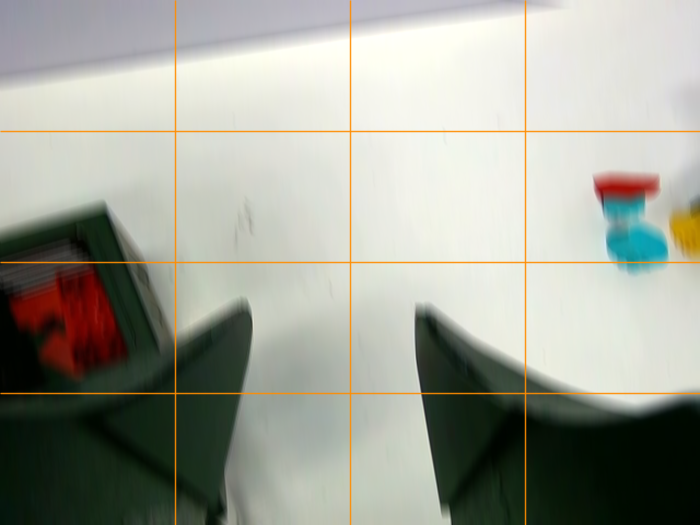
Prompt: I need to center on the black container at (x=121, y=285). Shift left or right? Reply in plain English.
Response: The black container at (x=121, y=285) is positioned to the gripper's left.

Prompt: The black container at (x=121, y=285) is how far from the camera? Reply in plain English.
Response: In camera coordinates, the black container at (x=121, y=285) has a depth of 0.24 metres.

